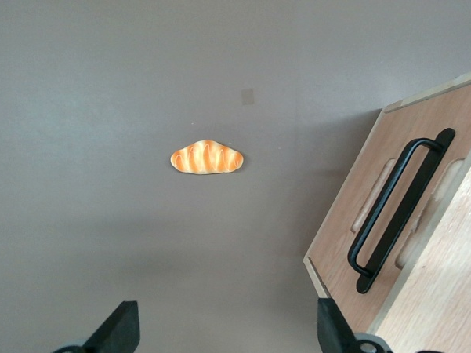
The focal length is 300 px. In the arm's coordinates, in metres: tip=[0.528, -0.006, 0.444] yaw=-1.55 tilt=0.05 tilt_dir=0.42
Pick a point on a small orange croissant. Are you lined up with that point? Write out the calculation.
Small orange croissant: at (204, 157)
Going straight down, the gripper lands at: (246, 192)
Error right in the image ~ -0.076 m
Error up in the image ~ 0.071 m
Image right, in the arm's axes = (cos(yaw), sin(yaw)) = (cos(-1.55), sin(-1.55)) = (0.021, -1.000)
Image up, in the arm's axes = (-sin(yaw), cos(yaw)) = (1.000, 0.021)
Move = error right * image right + error up * image up = -0.076 * (0.021, -1.000) + 0.071 * (1.000, 0.021) = (0.069, 0.077) m
Goal = tip + move = (0.528, -0.006) + (0.069, 0.077) = (0.597, 0.071) m
Distance to move = sqrt(0.069**2 + 0.077**2) = 0.103 m
Lined up (within 0.02 m)? 0.103 >= 0.02, so no
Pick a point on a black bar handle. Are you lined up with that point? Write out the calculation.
Black bar handle: at (437, 145)
Going straight down, the gripper lands at: (246, 192)
Error right in the image ~ 0.213 m
Error up in the image ~ 0.080 m
Image right, in the arm's axes = (cos(yaw), sin(yaw)) = (cos(-1.55), sin(-1.55)) = (0.021, -1.000)
Image up, in the arm's axes = (-sin(yaw), cos(yaw)) = (1.000, 0.021)
Move = error right * image right + error up * image up = 0.213 * (0.021, -1.000) + 0.080 * (1.000, 0.021) = (0.084, -0.211) m
Goal = tip + move = (0.528, -0.006) + (0.084, -0.211) = (0.612, -0.217) m
Distance to move = sqrt(0.084**2 + (-0.211)**2) = 0.227 m
Lined up (within 0.02 m)? 0.227 >= 0.02, so no
